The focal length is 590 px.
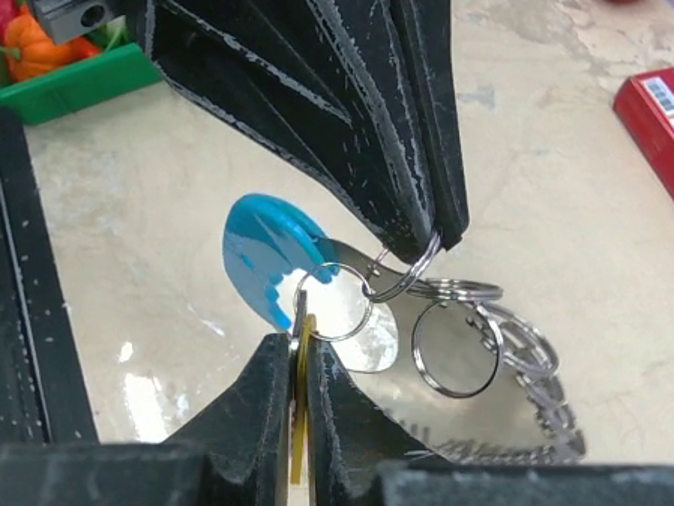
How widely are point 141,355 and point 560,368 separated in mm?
349

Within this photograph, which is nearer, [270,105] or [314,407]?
[314,407]

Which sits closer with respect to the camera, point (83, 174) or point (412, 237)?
point (412, 237)

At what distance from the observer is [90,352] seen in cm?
49.5

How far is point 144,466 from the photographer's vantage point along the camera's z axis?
0.033 metres

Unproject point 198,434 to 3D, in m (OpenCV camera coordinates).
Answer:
(-0.020, 0.026, 0.083)

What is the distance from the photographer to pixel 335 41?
0.334 feet

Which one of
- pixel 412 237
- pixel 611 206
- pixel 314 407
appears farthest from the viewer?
pixel 611 206

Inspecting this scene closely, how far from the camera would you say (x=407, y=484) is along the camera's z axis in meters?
0.033

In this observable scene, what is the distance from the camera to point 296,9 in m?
0.113

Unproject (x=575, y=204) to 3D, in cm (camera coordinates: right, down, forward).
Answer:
(21.9, -4.4, 55.8)

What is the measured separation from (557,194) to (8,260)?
1.698ft

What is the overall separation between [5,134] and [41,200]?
0.101 metres

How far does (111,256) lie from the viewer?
537 millimetres

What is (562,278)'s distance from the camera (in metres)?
0.524

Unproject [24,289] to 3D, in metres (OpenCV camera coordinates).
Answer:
(-0.286, 0.033, 0.522)

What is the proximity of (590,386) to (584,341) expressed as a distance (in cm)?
3.8

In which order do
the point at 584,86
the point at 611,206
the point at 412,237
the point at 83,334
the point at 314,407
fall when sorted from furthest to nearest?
the point at 584,86
the point at 611,206
the point at 83,334
the point at 412,237
the point at 314,407

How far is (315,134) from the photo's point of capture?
0.134 meters

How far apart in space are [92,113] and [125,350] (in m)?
0.271

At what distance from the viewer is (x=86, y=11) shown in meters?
0.127

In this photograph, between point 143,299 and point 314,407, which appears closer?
point 314,407
